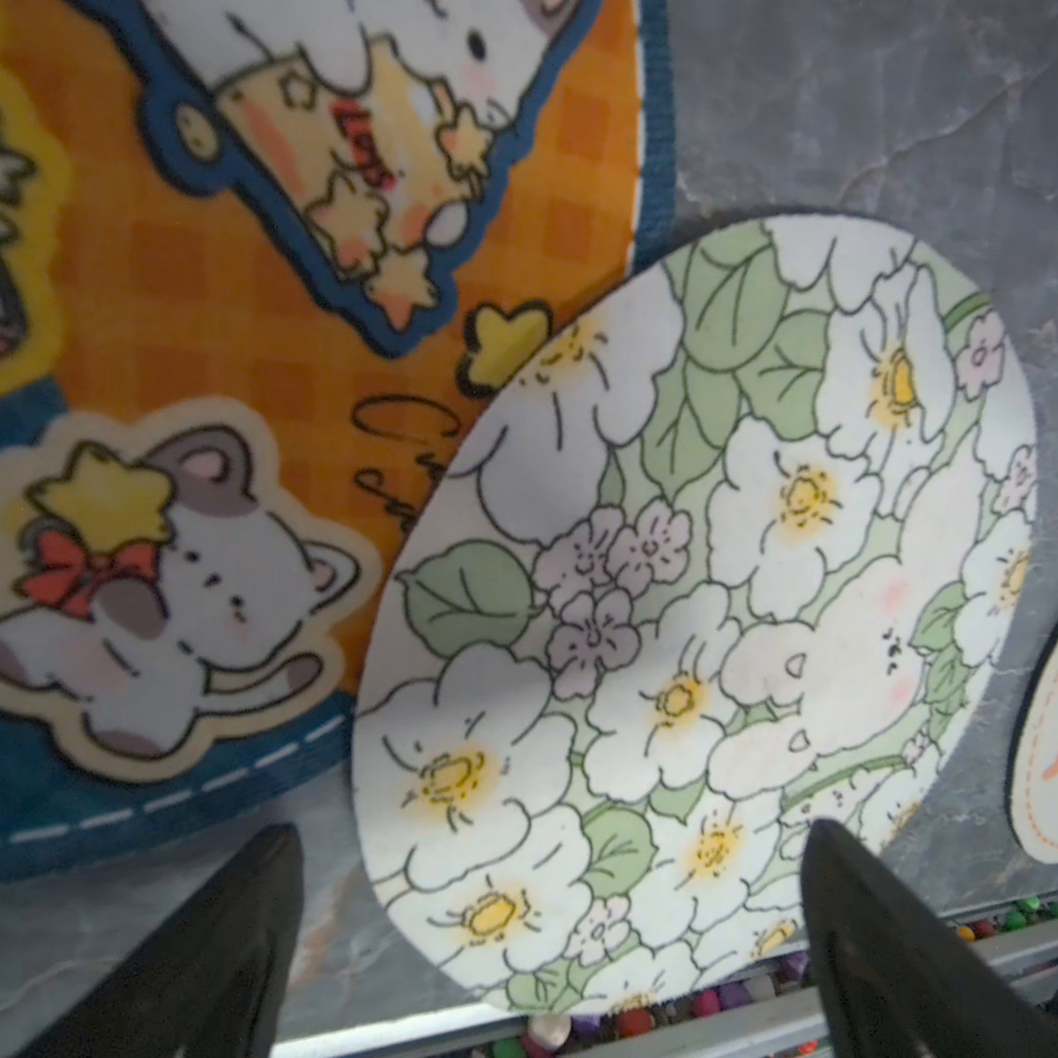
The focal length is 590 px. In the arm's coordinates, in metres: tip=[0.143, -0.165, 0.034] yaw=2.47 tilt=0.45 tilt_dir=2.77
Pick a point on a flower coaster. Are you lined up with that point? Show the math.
Flower coaster: at (702, 589)
Spot straight below the gripper: (484, 765)
Error right in the picture ≈ 0.048 m
Error up in the picture ≈ 0.026 m
Picture right, in the arm's axes = (cos(yaw), sin(yaw)) = (cos(2.47), sin(2.47)) = (-0.783, 0.622)
Picture up, in the arm's axes = (-sin(yaw), cos(yaw)) = (-0.622, -0.783)
Move = error right × picture right + error up × picture up = 0.048 × (-0.783, 0.622) + 0.026 × (-0.622, -0.783) = (-0.054, 0.009) m
New position = tip + move = (0.143, -0.165) + (-0.054, 0.009) = (0.089, -0.156) m
Distance to move = √((-0.054)² + 0.009²) = 0.055 m
Lined up (within 0.02 m)? 0.055 ≥ 0.02, so no
